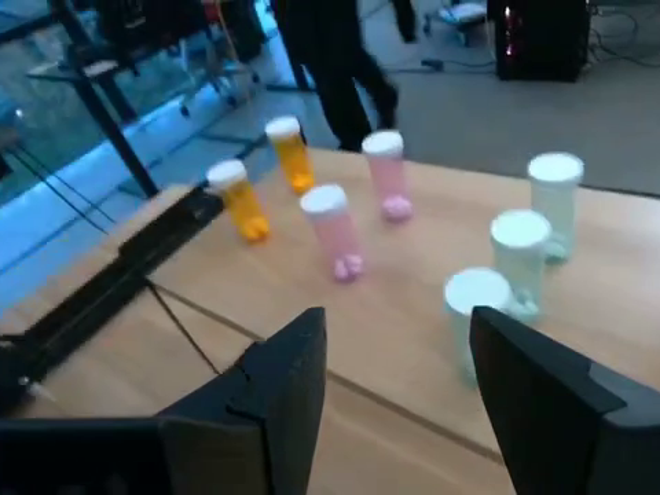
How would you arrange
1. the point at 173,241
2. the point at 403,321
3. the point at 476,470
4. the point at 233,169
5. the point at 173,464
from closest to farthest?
the point at 173,464
the point at 476,470
the point at 403,321
the point at 233,169
the point at 173,241

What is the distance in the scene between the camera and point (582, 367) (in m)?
0.07

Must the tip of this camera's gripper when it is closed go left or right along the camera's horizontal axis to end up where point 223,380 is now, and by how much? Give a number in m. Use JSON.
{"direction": "left", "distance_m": 0.035}

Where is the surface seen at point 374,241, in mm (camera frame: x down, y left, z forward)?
(-4, -32, 312)

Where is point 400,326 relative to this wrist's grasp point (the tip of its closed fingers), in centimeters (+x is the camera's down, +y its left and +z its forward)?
(2.6, -2.1, 14.3)

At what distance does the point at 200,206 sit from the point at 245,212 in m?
0.36

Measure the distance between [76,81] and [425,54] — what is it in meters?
2.20

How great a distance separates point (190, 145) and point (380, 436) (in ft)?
9.94

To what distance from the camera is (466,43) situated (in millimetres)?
3077

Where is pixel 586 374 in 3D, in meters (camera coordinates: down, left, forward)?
(0.020, -0.040, 0.067)

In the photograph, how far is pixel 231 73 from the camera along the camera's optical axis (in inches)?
134.83

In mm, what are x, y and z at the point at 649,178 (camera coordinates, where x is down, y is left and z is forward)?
(-273, -1255, 1645)

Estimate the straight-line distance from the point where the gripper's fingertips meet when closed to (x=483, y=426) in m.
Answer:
0.12

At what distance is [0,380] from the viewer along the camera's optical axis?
19.11 inches

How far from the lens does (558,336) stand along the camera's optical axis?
0.22 metres

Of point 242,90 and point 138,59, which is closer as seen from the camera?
point 138,59

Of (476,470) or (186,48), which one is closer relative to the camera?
(476,470)

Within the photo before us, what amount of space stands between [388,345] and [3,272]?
110.30 inches

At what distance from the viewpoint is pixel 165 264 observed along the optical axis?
36.1cm

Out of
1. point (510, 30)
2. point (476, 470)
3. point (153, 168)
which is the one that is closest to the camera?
point (476, 470)

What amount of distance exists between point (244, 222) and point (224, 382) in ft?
0.92

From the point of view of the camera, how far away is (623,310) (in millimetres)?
217

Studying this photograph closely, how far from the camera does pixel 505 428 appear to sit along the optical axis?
84mm

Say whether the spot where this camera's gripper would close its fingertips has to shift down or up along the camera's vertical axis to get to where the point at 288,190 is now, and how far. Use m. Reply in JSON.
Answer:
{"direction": "up", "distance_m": 0.069}

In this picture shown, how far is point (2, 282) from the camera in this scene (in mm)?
2379

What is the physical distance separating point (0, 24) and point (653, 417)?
3934 mm
